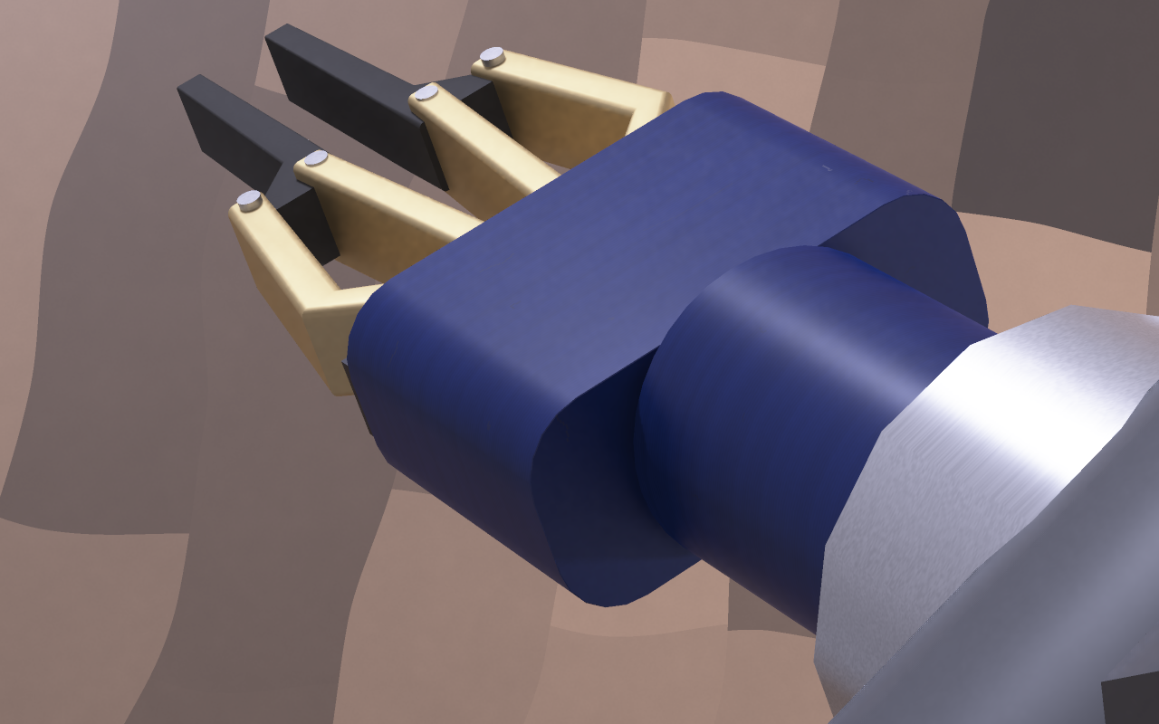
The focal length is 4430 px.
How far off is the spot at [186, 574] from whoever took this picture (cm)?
122.4 centimetres.

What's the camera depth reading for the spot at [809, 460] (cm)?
67.1 centimetres.

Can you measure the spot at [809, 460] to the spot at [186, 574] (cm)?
57.3 centimetres.

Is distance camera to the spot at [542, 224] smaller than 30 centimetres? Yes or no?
No.

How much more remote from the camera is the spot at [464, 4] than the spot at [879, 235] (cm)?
54.6 centimetres.

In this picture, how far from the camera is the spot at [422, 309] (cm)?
74.2 centimetres.

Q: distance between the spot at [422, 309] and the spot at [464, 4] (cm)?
54.0 centimetres.

